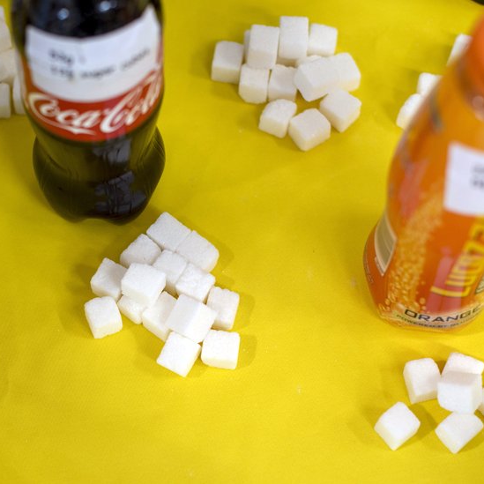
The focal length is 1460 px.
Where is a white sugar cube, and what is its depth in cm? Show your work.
Location: (190, 318)
Edge pixels: (172, 309), (209, 329)
Apparent span = sqrt((209 - 172)^2 + (329 - 309)^2) = 42 px
Actual span ≈ 2.0 cm
Depth = focal length * actual span / apparent span = 1460 * 2.0 / 42 = 69.5 cm
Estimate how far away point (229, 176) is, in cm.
73.6
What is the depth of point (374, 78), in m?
0.760
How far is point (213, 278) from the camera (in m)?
0.693
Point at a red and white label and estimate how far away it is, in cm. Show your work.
Location: (93, 80)
Edge pixels: (23, 98), (160, 63)
Apparent span = sqrt((160 - 23)^2 + (98 - 63)^2) = 141 px
Actual span ≈ 6.0 cm
Depth = focal length * actual span / apparent span = 1460 * 6.0 / 141 = 62.1 cm
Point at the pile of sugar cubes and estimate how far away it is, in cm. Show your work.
Location: (169, 297)
Edge pixels: (122, 255), (236, 357)
Apparent span = sqrt((236 - 122)^2 + (357 - 255)^2) = 153 px
Actual span ≈ 7.3 cm
Depth = focal length * actual span / apparent span = 1460 * 7.3 / 153 = 69.7 cm
